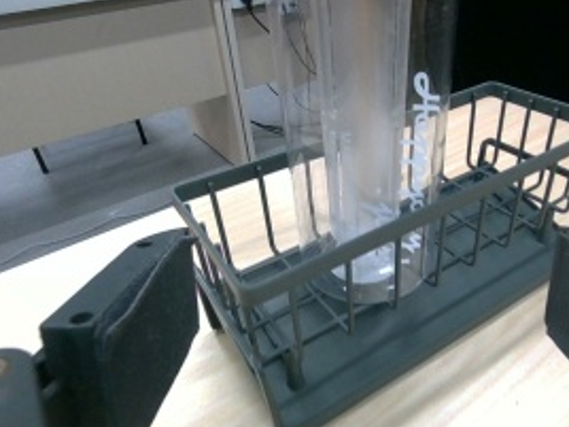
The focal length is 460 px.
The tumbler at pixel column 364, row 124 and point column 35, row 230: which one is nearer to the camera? the tumbler at pixel column 364, row 124
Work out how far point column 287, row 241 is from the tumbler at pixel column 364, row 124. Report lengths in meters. 0.20 m
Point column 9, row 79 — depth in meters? 1.40 m
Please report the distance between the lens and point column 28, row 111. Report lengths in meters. 1.47 m
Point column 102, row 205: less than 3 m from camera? yes
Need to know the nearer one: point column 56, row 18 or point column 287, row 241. point column 287, row 241
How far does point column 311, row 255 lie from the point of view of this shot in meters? 0.22 m
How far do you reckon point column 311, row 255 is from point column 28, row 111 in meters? 1.51 m
